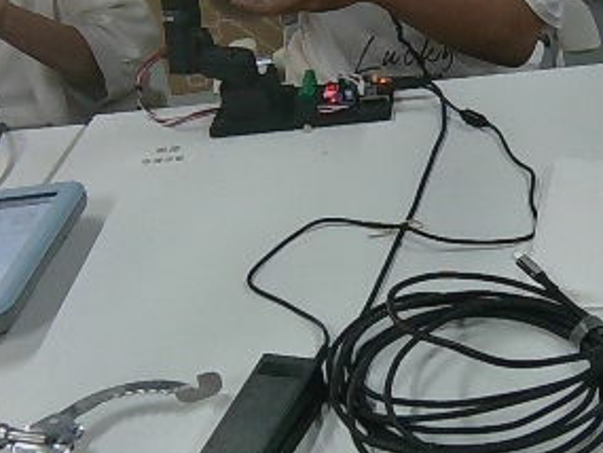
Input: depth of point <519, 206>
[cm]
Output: 86.0 cm
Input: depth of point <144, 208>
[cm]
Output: 98.5 cm
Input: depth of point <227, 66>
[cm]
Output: 108.8 cm
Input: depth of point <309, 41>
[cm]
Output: 132.0 cm
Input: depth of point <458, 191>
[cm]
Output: 90.2 cm
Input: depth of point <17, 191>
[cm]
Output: 98.4 cm
